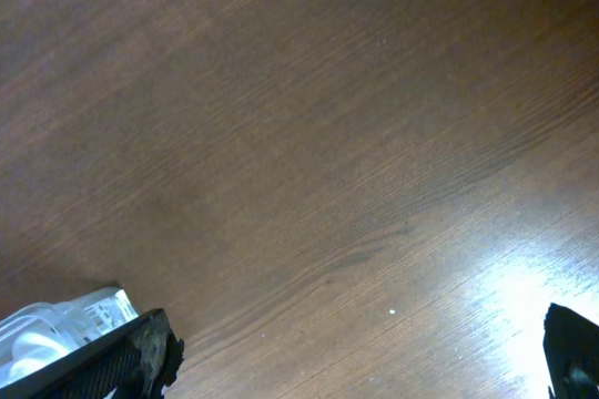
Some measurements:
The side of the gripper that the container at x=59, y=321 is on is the left.
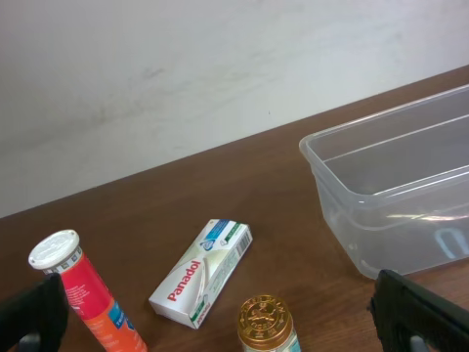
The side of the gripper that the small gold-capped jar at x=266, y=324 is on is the right.
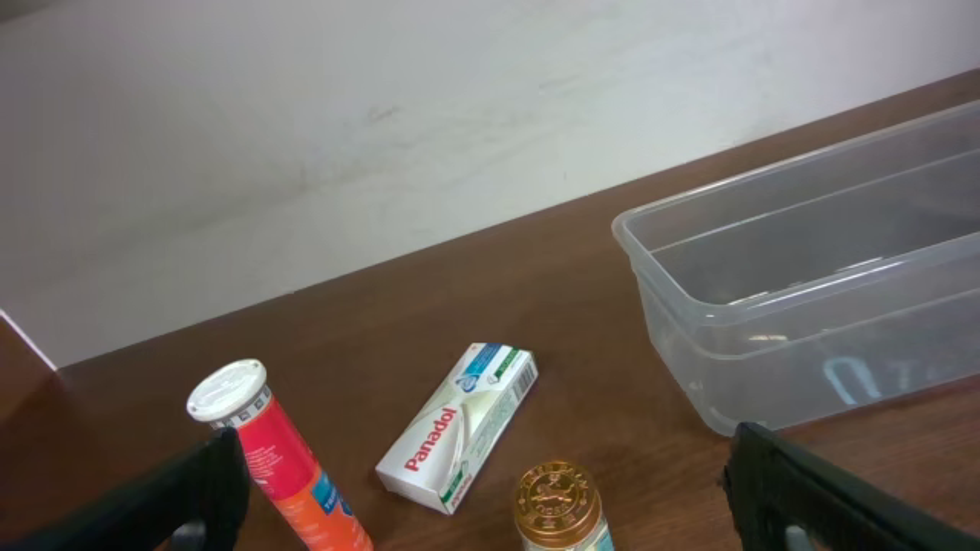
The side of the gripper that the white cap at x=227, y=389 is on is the left.
